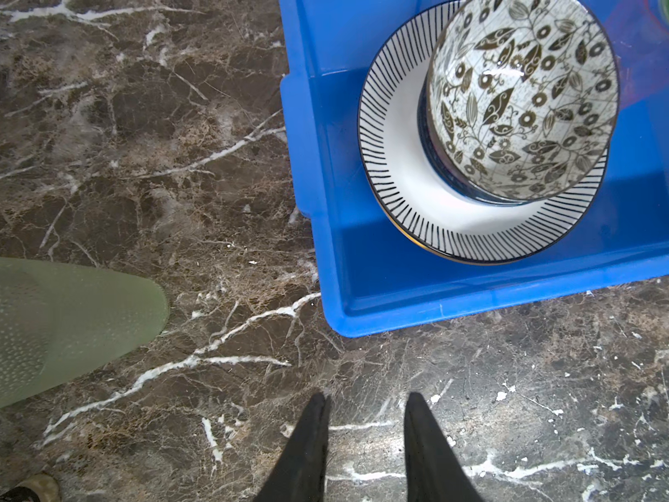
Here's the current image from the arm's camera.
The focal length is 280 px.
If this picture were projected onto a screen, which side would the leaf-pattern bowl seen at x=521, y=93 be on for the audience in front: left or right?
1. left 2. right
2.
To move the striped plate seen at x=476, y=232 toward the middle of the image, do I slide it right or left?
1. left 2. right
1.
